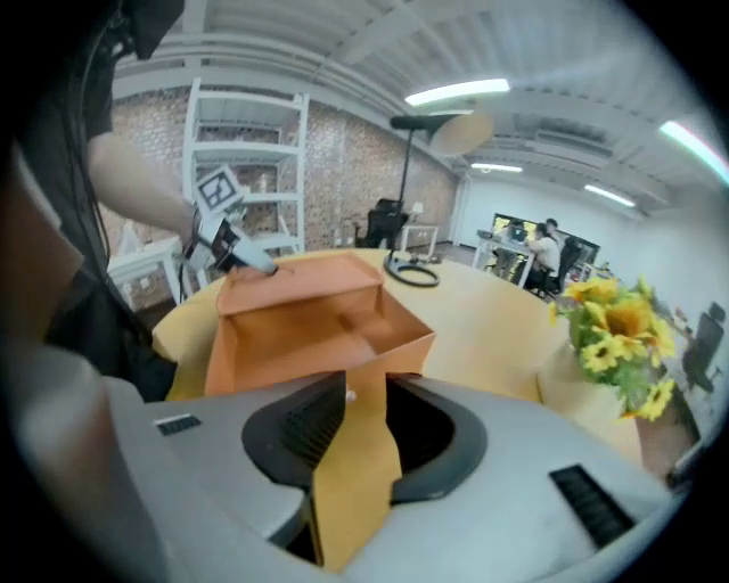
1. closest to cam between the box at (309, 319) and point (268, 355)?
point (268, 355)
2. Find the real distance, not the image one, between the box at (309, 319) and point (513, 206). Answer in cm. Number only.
556
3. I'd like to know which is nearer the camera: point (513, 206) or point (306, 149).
point (306, 149)
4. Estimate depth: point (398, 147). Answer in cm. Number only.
258
